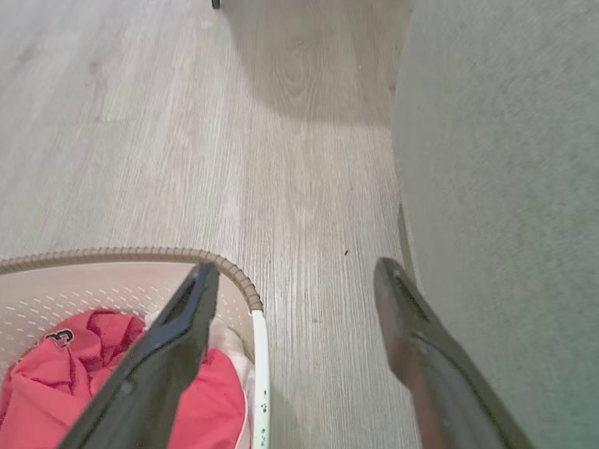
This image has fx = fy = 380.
Estimate, in the real 3D scene, the distance from the spot at pixel (9, 27) to the spot at pixel (505, 216). No need to be exact. 106 cm.
Estimate how far from the lens the spot at pixel (537, 414) is. No need to be exact. 16 cm.
Assess if the spot at pixel (367, 418) is at a larger distance from the camera than the spot at pixel (9, 27). Answer yes or no. No.
